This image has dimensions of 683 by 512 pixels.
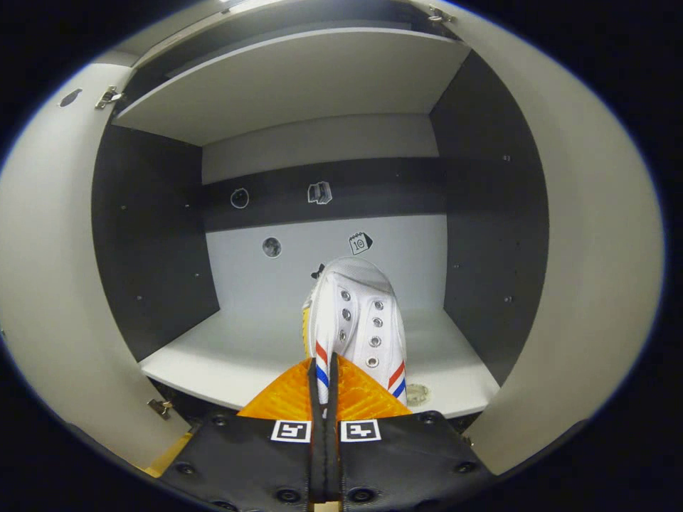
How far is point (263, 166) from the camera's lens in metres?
0.385

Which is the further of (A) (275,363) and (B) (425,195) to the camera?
(B) (425,195)

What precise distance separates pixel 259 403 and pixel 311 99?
0.414 meters

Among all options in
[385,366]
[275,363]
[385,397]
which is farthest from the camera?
[275,363]

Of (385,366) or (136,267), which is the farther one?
(136,267)

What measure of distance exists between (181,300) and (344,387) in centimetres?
38.4

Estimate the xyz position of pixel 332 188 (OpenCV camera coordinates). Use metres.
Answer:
(-0.014, -0.136, 0.386)

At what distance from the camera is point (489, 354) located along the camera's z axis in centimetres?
20.8

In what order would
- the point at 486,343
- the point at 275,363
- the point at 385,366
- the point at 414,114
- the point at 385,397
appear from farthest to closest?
1. the point at 414,114
2. the point at 275,363
3. the point at 486,343
4. the point at 385,366
5. the point at 385,397

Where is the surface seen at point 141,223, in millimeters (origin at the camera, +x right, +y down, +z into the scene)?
(-311, -61, 250)

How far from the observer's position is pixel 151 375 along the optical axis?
0.192m

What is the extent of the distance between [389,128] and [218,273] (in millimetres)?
481

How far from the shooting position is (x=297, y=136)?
0.369 metres

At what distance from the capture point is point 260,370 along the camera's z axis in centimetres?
25.4

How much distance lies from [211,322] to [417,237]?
445 millimetres

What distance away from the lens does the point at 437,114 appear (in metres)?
0.292

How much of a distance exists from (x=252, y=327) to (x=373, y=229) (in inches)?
11.95

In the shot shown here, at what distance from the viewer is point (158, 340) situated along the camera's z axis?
0.259 metres

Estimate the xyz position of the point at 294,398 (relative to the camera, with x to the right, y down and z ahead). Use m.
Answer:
(-0.020, 0.075, 0.085)

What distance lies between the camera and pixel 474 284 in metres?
0.278

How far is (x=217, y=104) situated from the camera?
23.1cm

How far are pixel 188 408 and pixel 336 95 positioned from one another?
66.7 centimetres
